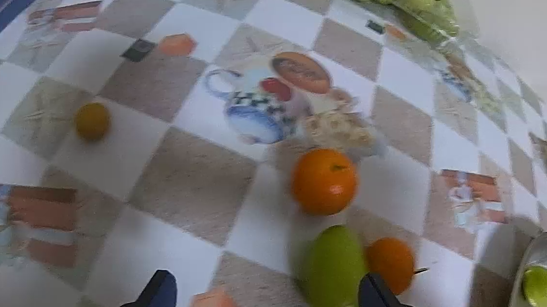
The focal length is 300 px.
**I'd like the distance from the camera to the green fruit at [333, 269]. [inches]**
5.8 in.

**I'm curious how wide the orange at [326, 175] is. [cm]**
3.9 cm.

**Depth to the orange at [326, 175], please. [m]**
0.166 m.

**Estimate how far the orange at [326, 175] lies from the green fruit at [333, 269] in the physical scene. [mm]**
53 mm.

